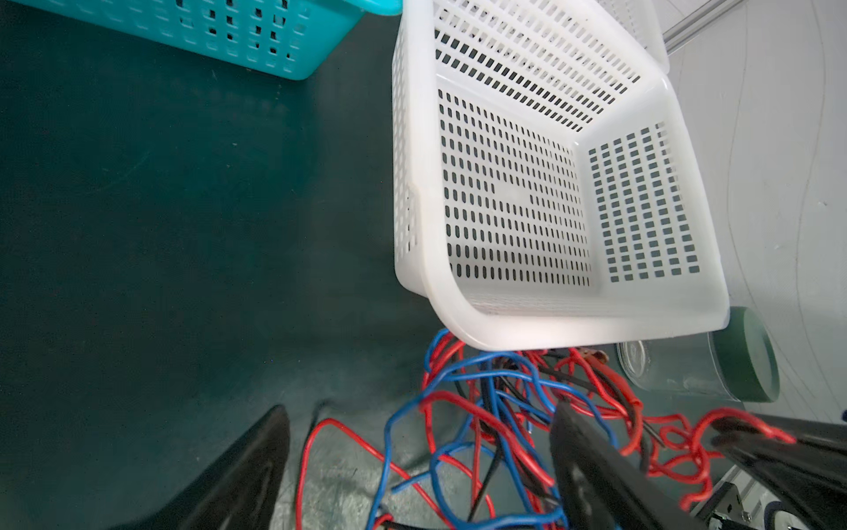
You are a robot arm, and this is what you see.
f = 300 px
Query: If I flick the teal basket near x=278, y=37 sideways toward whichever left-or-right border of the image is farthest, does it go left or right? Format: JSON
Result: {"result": "right"}
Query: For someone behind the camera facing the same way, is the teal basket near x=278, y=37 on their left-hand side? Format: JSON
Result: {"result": "yes"}
